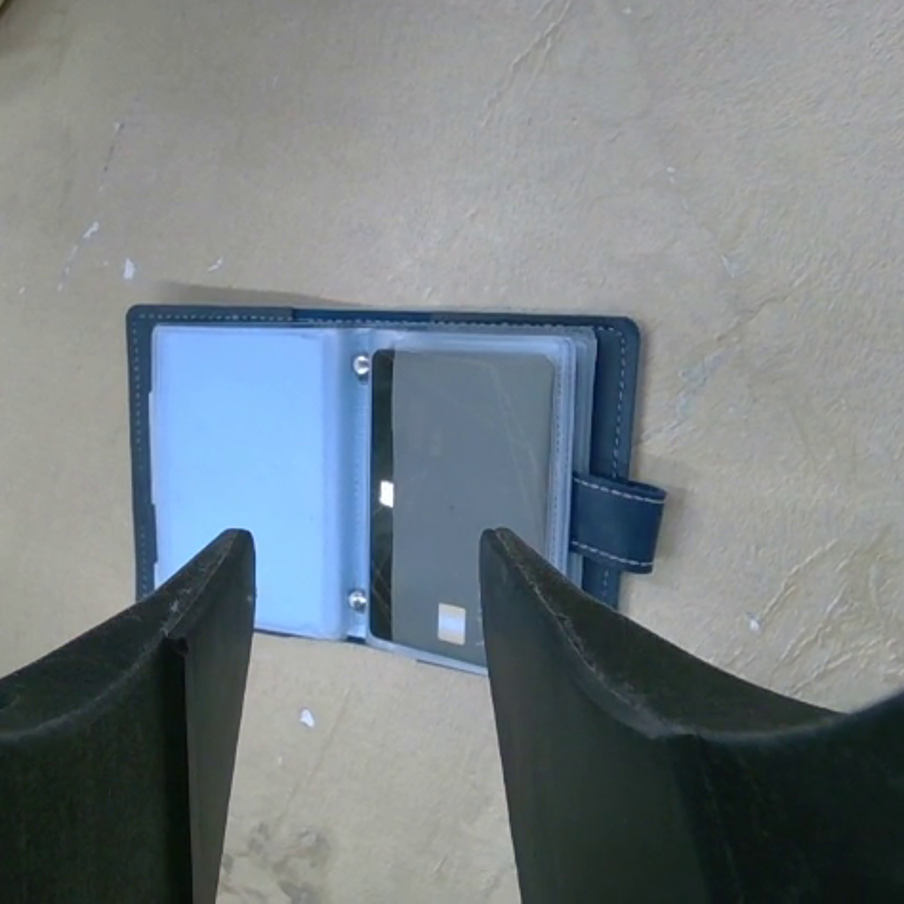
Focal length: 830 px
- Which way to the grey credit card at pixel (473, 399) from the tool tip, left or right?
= right
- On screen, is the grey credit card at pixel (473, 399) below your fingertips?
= no
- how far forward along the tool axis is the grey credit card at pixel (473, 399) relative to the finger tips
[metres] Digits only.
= 0.066
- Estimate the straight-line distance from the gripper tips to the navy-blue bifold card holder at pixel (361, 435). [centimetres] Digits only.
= 9.3
